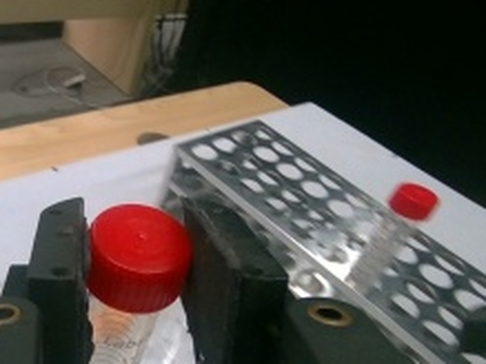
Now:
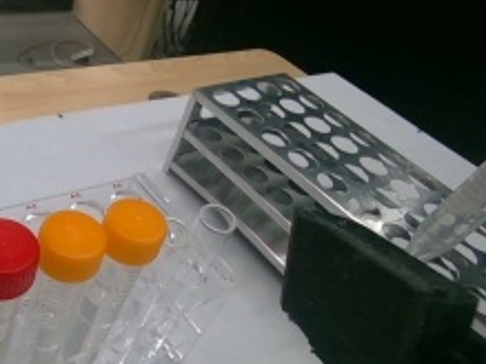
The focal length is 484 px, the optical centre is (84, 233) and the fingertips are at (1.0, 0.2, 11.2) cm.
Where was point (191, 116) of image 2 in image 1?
[174, 168]
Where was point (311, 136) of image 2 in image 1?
[283, 183]
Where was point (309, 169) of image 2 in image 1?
[281, 217]
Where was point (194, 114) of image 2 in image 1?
[176, 165]
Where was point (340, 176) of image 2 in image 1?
[310, 222]
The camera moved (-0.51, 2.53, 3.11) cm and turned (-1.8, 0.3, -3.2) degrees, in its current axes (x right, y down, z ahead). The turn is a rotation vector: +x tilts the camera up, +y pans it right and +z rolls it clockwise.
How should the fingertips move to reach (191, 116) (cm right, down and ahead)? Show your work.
Match in image 1: (174, 168)
Lens distortion: small
Without the rotation = (174, 168) rotated by (1.8, -0.3, 3.2) degrees = (176, 158)
Shift in y = 158 - 116 = 42 px
Pixels from centre = 158 - 233 = -75 px
Depth = (focal length * move down - pixels from centre * move ahead) / shift = (484 * 2.53 - (-75) * 3.11) / 42 = (1224.52 - (-233.25)) / 42 = 1457.77 / 42 = 34.7 cm
Right of the camera = (x - centre x) * depth / focal length = (191 - 84) * 34.7 / 484 = 7.7 cm
Down from the camera = (y - centre y) * depth / focal length = (116 - 233) * 34.7 / 484 = -8.4 cm
Offset = (right, down, depth) - fingertips = (7.7, -8.4, 34.7) - (1.0, 0.2, 11.2) = (6.7, -8.6, 23.5) cm
Between the fingers? no
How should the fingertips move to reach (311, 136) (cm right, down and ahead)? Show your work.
Match in image 1: (283, 183)
Lens distortion: small
Without the rotation = (283, 183) rotated by (1.8, -0.3, 3.2) degrees = (284, 179)
Shift in y = 179 - 136 = 43 px
Pixels from centre = 179 - 233 = -54 px
Depth = (focal length * move down - pixels from centre * move ahead) / shift = (484 * 2.53 - (-54) * 3.11) / 43 = (1224.52 - (-167.94)) / 43 = 1392.46 / 43 = 32.4 cm
Right of the camera ~ 15.3 cm
Down from the camera ~ -6.5 cm
Offset = (right, down, depth) - fingertips = (15.3, -6.5, 32.4) - (1.0, 0.2, 11.2) = (14.3, -6.7, 21.2) cm
Between the fingers? no
